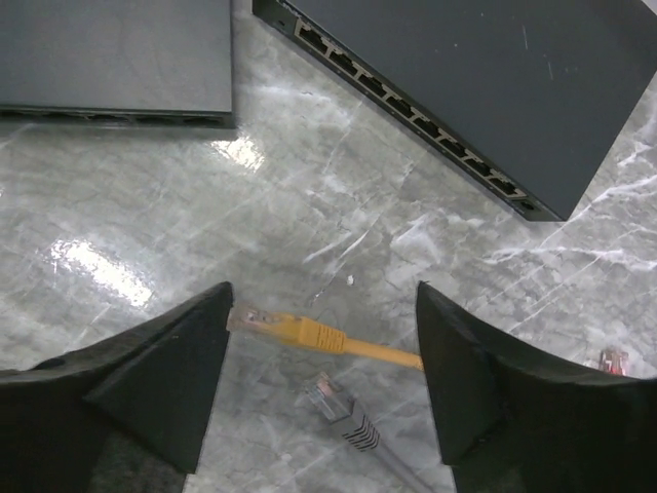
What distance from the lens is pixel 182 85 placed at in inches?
5.47

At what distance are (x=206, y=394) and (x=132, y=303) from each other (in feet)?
0.201

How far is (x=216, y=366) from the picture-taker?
133mm

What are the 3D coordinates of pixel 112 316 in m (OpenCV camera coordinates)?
(-0.090, 0.029, 0.161)

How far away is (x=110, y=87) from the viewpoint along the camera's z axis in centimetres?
13.5

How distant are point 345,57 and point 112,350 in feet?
0.426

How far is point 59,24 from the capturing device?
0.130 metres

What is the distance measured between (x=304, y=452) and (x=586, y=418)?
156mm

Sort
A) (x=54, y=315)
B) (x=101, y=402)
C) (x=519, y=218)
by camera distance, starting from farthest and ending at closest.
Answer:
(x=519, y=218) > (x=54, y=315) > (x=101, y=402)

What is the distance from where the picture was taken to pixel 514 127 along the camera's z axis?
16.5 centimetres

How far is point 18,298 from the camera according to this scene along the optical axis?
15.4 centimetres

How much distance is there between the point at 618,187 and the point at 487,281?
8.8 centimetres

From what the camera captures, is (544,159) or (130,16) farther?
(544,159)

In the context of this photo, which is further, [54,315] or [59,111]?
[54,315]

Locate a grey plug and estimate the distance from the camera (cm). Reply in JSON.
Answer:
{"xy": [344, 411], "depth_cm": 18.1}

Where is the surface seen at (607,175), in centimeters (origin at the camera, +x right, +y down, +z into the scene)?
(13.9, -3.5, 20.5)

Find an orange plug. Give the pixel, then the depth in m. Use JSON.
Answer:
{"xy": [287, 330], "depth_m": 0.161}

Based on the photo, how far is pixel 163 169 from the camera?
0.162 metres

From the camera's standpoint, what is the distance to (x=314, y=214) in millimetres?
175
